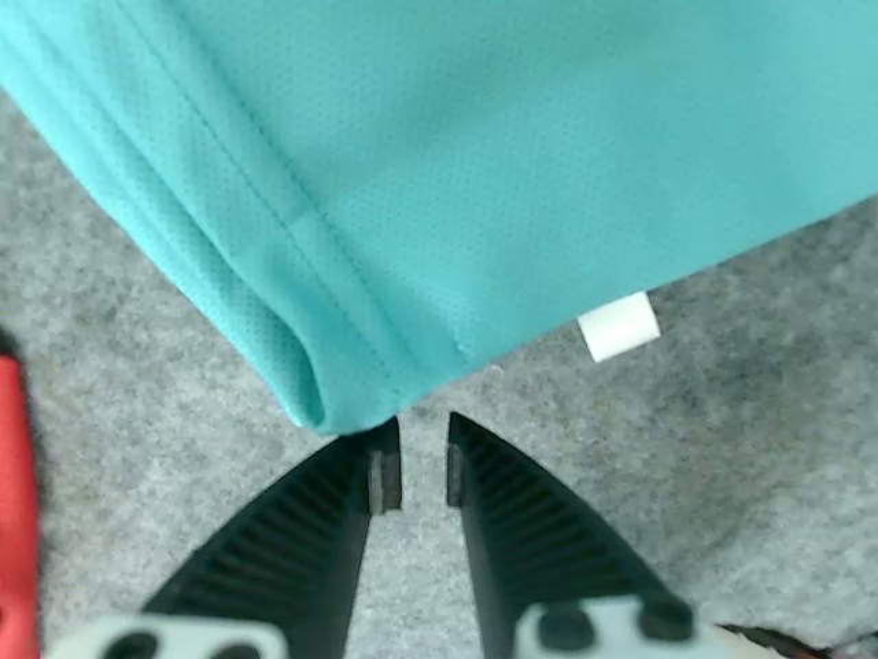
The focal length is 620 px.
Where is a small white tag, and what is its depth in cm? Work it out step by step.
Pixel: (616, 326)
Edge pixels: (585, 340), (653, 312)
Apparent size = √((653 − 585)² + (340 − 312)²) = 74 px
Physical size ≈ 1.4 cm
Distance from the camera = focal length × physical size ÷ apparent size = 620 × 1.4 ÷ 74 = 11.7 cm
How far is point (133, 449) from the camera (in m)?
0.133
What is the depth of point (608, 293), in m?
0.122
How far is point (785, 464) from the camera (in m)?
0.156
